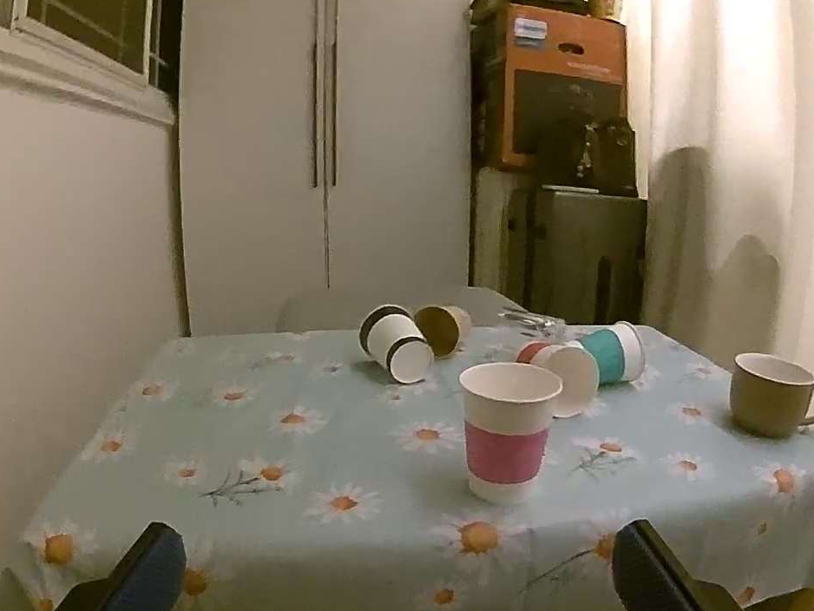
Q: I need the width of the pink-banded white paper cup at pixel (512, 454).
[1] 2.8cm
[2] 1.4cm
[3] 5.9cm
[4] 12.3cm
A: 3
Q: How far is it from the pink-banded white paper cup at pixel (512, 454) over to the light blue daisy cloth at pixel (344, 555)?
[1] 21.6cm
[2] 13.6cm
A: 2
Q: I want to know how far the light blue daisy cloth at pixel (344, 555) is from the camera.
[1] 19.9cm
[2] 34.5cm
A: 2
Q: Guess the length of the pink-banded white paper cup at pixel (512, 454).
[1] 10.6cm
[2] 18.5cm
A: 1
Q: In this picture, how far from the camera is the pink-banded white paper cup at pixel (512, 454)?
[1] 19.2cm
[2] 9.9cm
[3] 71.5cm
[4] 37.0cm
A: 4
